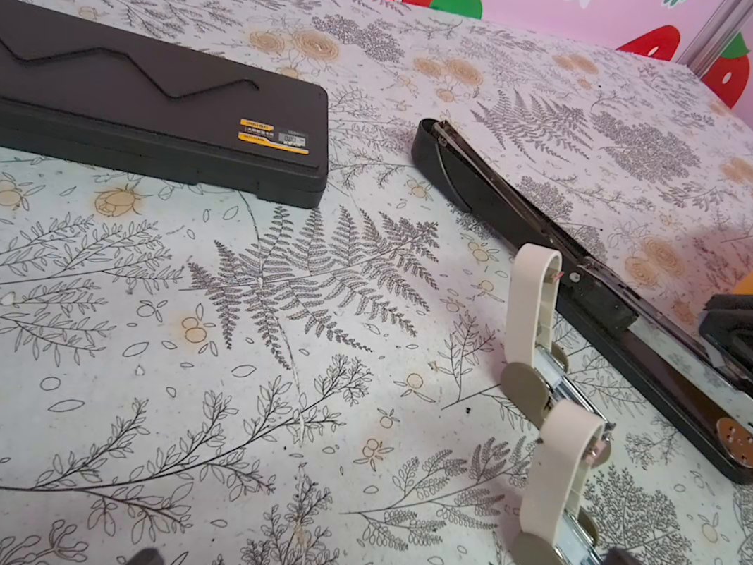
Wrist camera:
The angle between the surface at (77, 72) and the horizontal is 1 deg.
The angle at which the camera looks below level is 47 deg.
